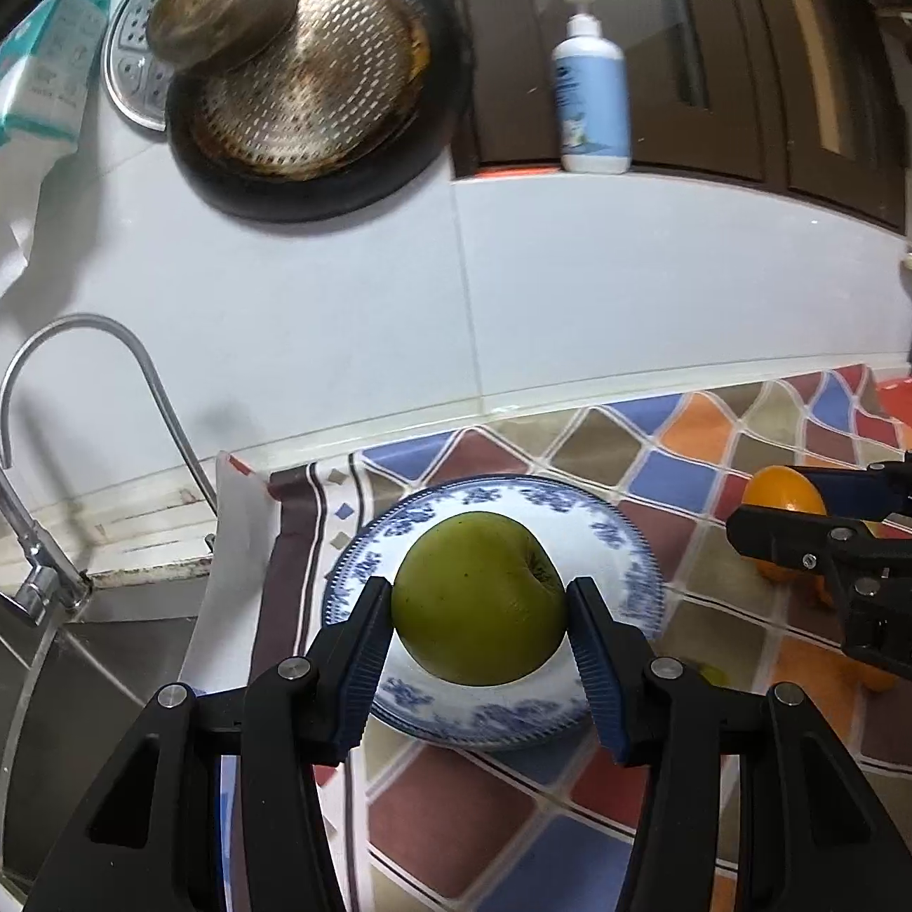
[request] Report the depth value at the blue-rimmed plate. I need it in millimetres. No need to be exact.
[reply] About 297 mm.
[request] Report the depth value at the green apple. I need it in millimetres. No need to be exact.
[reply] About 94 mm.
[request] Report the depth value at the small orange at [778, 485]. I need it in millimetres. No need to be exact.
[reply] About 129 mm.
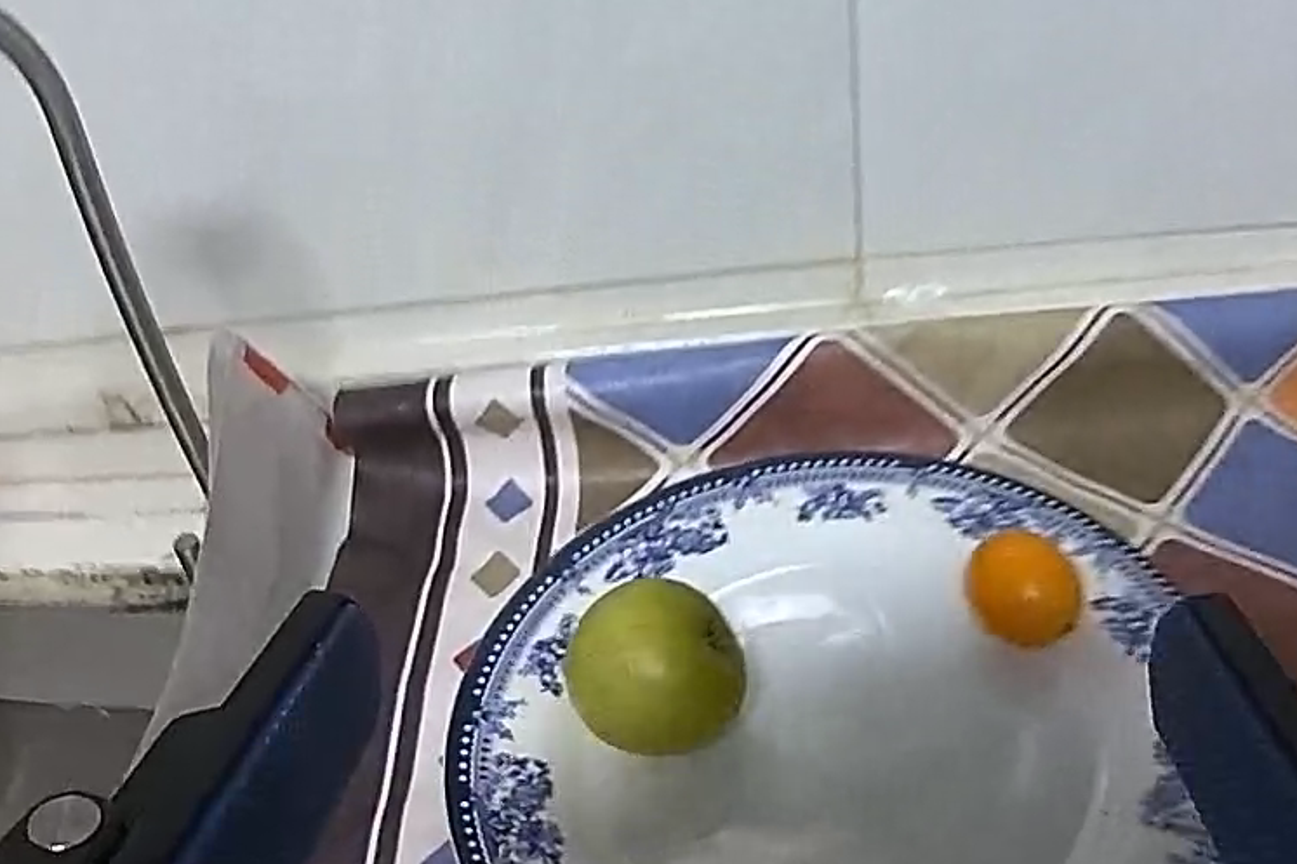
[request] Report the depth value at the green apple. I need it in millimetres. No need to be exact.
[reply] About 262 mm.
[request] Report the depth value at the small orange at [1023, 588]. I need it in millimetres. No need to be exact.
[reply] About 296 mm.
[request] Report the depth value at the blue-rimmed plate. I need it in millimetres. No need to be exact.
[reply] About 249 mm.
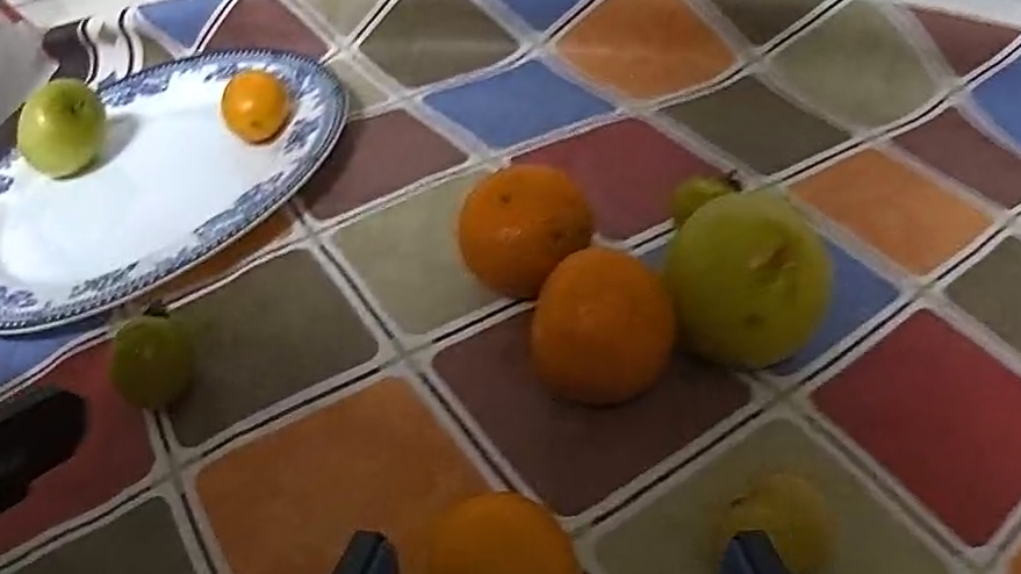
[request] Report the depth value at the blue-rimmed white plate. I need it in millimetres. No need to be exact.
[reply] About 251 mm.
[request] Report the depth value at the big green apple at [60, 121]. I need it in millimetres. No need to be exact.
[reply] About 268 mm.
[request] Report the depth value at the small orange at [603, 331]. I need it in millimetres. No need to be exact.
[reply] About 174 mm.
